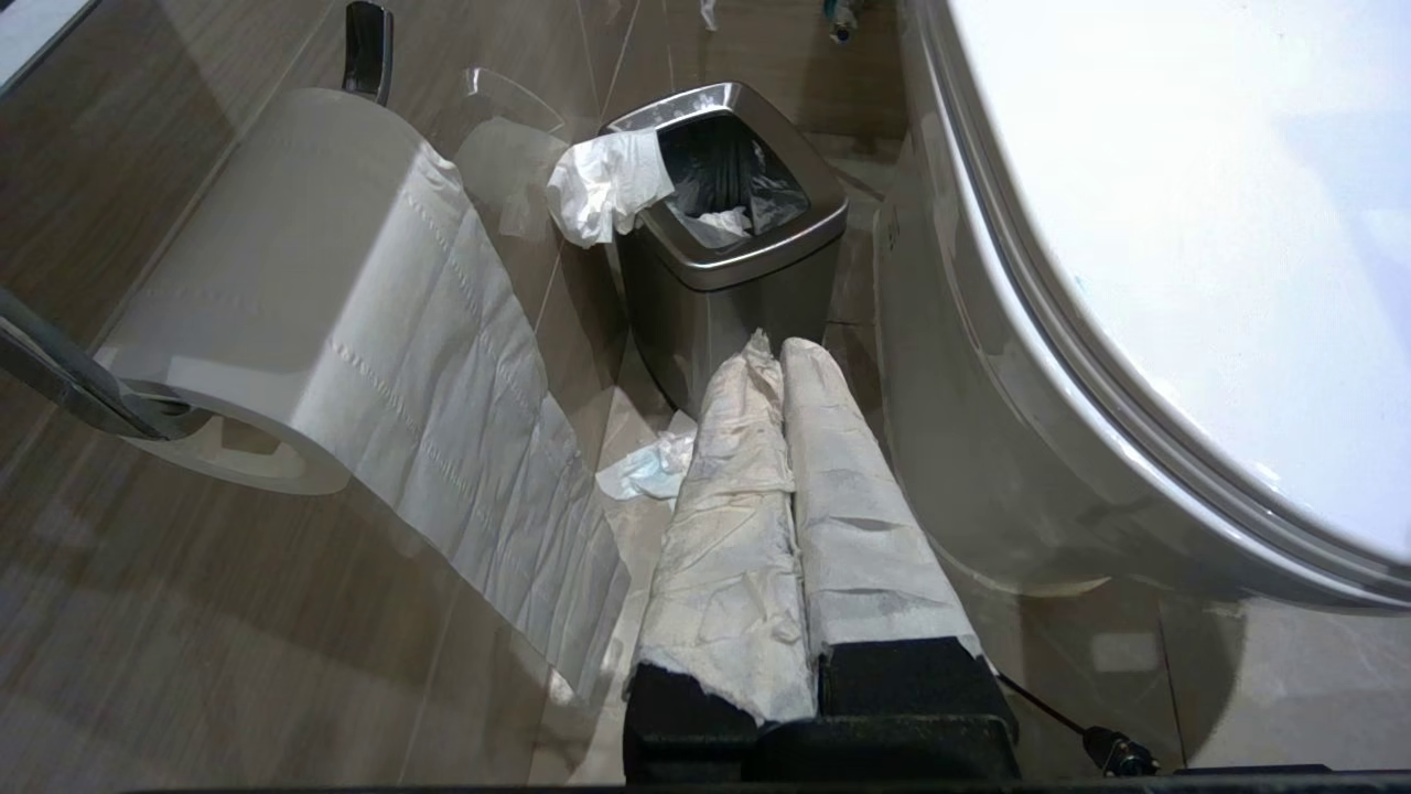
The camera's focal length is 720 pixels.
If a tool sweeps the toilet-paper roll leftward in the camera image, does the toilet-paper roll get closer to the white tissue? no
Cropping in from just one edge, from which edge, bottom or top, would the white tissue survive longer than the toilet-paper roll? bottom
Does the toilet-paper roll sit sideways between the white tissue and the image's left edge? yes
At a constant speed, which of the white tissue or the toilet-paper roll would the camera reach sooner if heading straight for it? the toilet-paper roll
If the camera focused exactly on the white tissue, would the toilet-paper roll be blurred because it lies behind the focus or in front of the focus? in front of the focus
